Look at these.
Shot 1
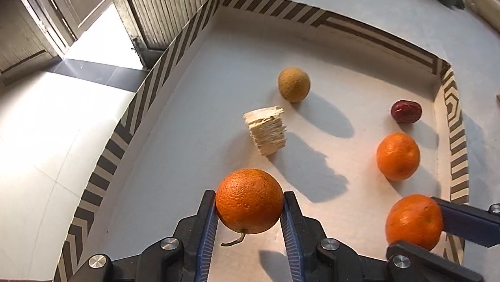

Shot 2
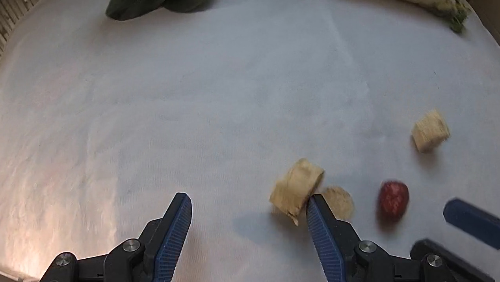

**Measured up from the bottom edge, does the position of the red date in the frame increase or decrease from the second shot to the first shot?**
increase

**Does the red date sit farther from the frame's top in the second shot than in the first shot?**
yes

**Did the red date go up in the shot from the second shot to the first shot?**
yes

